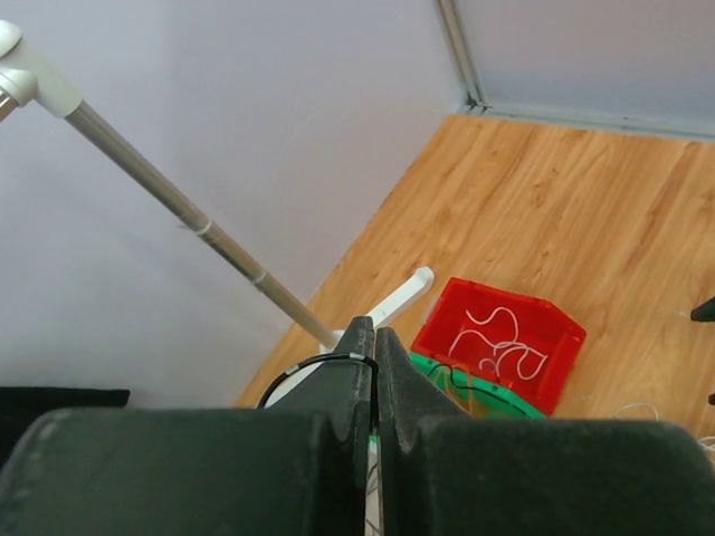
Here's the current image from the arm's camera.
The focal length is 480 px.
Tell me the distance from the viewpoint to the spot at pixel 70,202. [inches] 21.6in
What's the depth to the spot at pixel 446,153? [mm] 926mm
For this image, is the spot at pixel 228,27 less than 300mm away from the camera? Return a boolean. False
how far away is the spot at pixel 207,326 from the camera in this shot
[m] 0.722m
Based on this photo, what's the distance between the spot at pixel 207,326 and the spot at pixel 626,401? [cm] 56.7cm
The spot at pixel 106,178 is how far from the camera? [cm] 56.7cm
